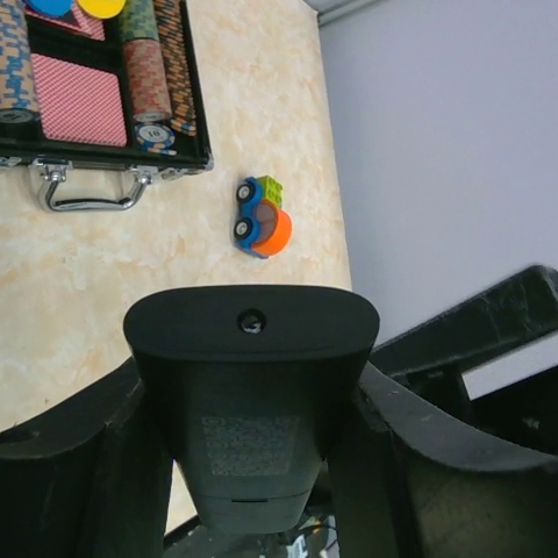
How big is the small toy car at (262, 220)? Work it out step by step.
True span ≈ 10.1 cm
Endpoints: (262, 177), (262, 258)
Span in the image = 258 − 177 = 81 px
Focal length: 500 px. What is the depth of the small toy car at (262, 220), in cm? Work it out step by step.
Depth = focal length × true span / span in the image = 500 × 10.1 / 81 = 62.3 cm
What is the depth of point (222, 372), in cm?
8.9
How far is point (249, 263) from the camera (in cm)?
63.9
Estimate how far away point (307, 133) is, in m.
0.81
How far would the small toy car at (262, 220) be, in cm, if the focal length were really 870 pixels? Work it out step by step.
Depth = focal length × true span / span in the image = 870 × 10.1 / 81 = 108.5 cm
